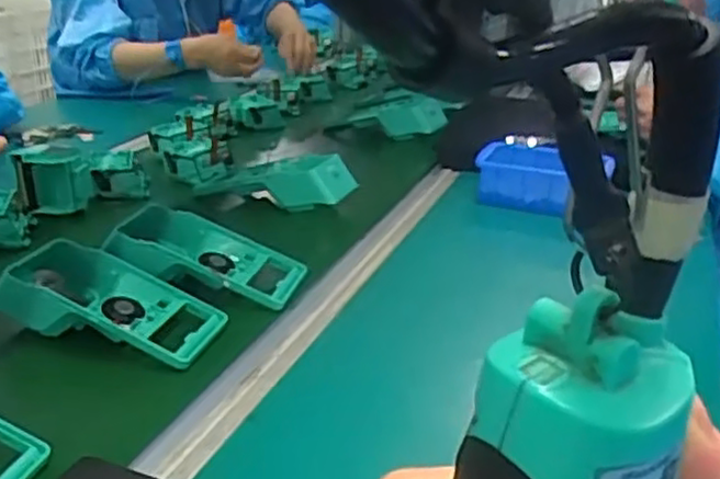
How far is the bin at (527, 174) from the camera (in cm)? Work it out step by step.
Edge pixels: (478, 182), (569, 183)
Physical size ≈ 10.9 cm
Size in pixels = √((569 - 478)² + (183 - 182)²) = 91 px
Focal length ≈ 770 px
Distance from the camera = focal length · physical size / size in pixels = 770 · 10.9 / 91 = 92.2 cm
